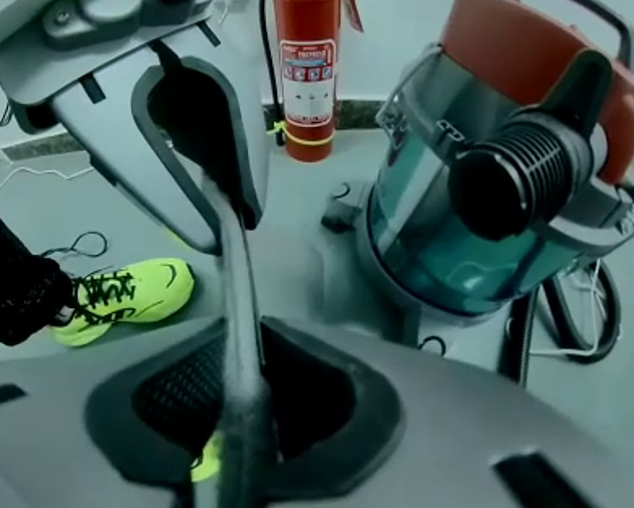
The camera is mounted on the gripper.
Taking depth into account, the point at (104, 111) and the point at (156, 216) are five centimetres apart.
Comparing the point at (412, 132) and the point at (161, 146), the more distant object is the point at (412, 132).
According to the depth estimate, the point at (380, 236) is forty centimetres from the camera.
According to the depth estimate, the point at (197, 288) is forty-four centimetres from the camera.
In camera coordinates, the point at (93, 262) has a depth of forty-one centimetres.
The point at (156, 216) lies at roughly eight centimetres from the camera.
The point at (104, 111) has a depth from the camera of six centimetres.
